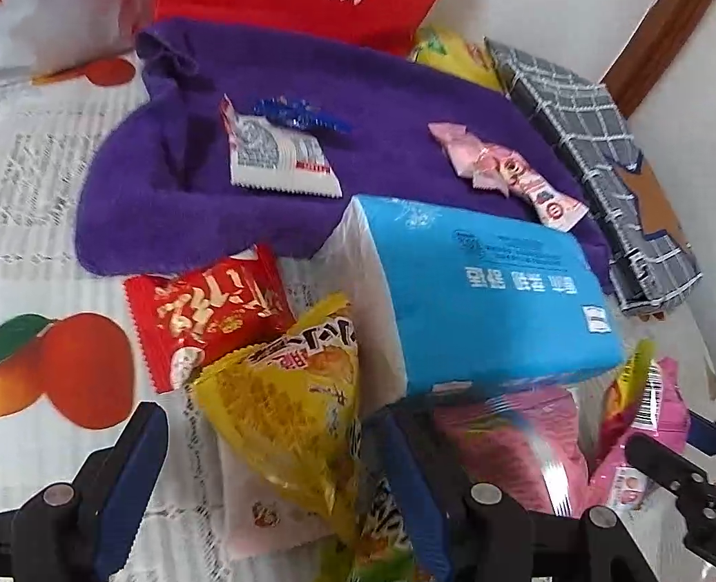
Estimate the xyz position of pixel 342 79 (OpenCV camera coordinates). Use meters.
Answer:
(-0.006, -0.179, 0.329)

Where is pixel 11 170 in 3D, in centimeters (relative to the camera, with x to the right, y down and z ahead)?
(-19.0, -7.2, 17.3)

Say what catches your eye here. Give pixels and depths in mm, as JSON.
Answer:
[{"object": "flat red snack packet", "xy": [210, 313], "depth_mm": 156}, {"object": "fuzzy purple towel", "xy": [349, 93], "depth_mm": 327}, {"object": "yellow foil snack pouch", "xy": [295, 411], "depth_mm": 122}, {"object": "green snack bag", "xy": [384, 576], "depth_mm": 128}]

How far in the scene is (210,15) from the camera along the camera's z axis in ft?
0.870

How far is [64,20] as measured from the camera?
19.5 cm

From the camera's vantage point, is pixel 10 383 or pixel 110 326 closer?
pixel 10 383

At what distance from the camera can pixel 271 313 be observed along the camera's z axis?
0.166 meters

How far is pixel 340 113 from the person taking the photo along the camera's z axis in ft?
1.003

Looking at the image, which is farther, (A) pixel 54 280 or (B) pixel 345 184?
(B) pixel 345 184

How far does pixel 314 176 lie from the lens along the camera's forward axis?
0.232 meters

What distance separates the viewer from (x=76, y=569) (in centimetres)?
5.0

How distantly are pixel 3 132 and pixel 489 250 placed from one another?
11.29 inches

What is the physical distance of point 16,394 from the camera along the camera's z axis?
12.4cm

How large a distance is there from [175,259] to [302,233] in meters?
0.060

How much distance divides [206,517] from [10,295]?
0.131m

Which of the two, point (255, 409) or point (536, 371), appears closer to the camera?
point (255, 409)

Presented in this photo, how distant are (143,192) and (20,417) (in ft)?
0.351

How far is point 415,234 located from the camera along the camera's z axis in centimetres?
17.1
